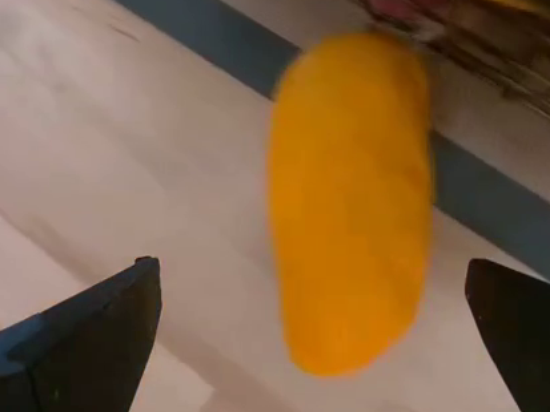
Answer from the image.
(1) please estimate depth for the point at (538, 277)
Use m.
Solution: 0.163 m or so.
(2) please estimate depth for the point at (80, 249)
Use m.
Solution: 0.203 m or so.
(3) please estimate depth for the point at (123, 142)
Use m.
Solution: 0.196 m or so.
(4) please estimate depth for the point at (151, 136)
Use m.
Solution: 0.193 m or so.
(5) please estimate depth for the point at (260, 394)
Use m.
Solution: 0.188 m or so.
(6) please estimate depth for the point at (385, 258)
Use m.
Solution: 0.128 m or so.
